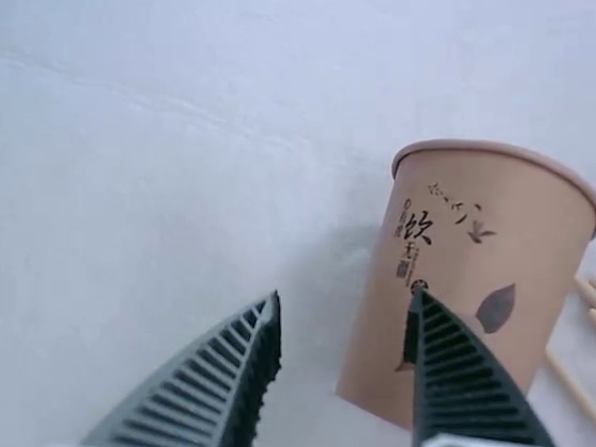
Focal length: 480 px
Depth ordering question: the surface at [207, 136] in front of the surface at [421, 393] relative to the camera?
Nope
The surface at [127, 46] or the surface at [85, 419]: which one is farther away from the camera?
The surface at [127, 46]
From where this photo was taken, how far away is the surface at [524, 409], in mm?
93 mm
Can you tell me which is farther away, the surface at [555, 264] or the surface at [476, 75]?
The surface at [476, 75]
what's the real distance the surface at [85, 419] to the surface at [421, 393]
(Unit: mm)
135 mm
